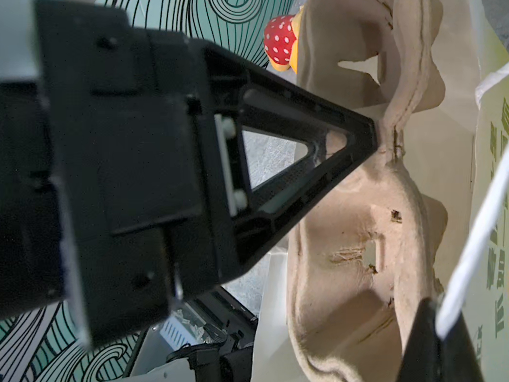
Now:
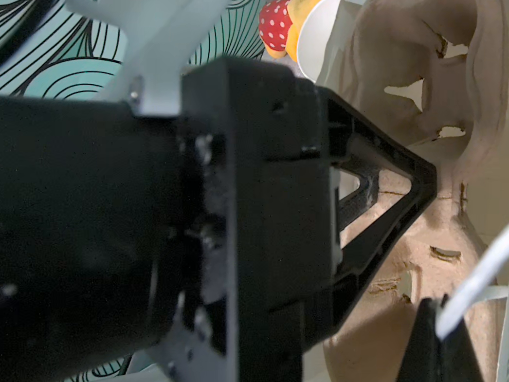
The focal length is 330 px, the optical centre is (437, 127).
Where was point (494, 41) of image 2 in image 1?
moved
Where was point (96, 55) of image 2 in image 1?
hidden
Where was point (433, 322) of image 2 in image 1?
on the gripper
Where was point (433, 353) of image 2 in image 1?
on the gripper
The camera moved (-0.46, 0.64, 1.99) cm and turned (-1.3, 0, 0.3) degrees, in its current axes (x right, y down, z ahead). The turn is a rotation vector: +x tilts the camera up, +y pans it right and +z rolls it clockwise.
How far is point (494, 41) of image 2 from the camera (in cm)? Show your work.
Match in image 1: it moved, so can't triangulate
Estimated depth ≈ 13.8 cm
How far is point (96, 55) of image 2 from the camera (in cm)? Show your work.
Match in image 1: hidden, so can't triangulate
Estimated depth ≈ 48.8 cm
